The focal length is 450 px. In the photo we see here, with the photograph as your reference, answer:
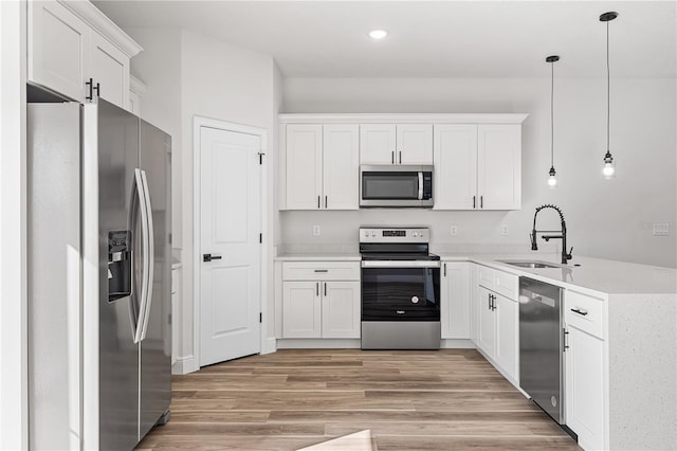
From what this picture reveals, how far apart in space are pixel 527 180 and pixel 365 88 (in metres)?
2.00

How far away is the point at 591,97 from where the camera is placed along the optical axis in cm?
480

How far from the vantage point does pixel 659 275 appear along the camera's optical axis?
8.55ft

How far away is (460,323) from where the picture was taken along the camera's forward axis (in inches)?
168

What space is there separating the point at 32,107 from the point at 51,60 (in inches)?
15.0

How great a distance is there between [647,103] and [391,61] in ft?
9.38

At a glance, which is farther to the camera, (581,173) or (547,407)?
(581,173)

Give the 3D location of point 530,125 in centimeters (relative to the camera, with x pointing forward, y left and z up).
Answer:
(480, -205, 107)

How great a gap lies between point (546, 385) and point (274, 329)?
242 cm

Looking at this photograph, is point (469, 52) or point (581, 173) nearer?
point (469, 52)

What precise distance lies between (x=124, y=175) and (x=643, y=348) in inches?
99.9

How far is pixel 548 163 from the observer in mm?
4809

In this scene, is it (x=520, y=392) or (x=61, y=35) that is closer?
(x=61, y=35)

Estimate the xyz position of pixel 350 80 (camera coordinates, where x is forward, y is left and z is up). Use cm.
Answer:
(484, -13, 156)

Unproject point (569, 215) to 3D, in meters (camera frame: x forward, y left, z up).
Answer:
(4.82, -2.48, 0.11)

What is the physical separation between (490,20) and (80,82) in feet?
9.32

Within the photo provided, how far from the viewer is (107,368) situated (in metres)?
1.95

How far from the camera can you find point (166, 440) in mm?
2471

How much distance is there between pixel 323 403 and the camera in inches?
117

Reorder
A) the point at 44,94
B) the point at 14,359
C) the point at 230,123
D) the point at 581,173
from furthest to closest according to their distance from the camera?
the point at 581,173 > the point at 230,123 > the point at 44,94 > the point at 14,359

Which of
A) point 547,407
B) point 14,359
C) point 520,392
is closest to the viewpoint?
point 14,359

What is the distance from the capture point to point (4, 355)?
5.93 ft

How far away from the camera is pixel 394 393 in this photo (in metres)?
3.16
